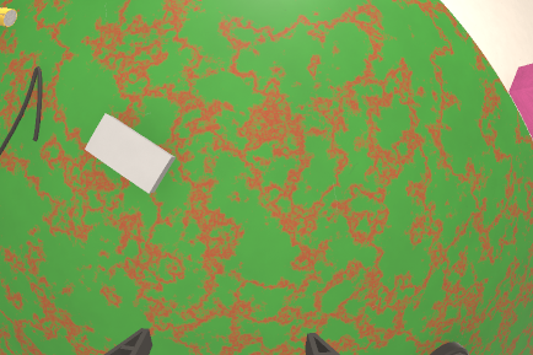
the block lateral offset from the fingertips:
8.3 cm left
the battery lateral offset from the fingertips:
25.5 cm left
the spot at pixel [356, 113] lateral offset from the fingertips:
10.7 cm right
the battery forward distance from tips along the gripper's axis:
11.3 cm
